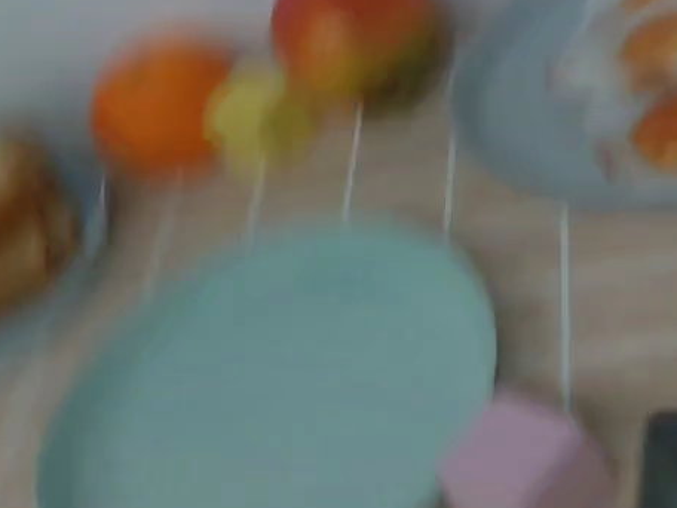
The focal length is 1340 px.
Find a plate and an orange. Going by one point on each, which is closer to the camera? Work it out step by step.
Plate: at (273, 404), depth: about 50.8 cm
Orange: at (161, 77), depth: about 64.0 cm
Comparison: 50.8 < 64.0
Answer: plate
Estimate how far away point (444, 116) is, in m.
0.593
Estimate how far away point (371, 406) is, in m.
0.483
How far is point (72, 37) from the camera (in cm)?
70.9
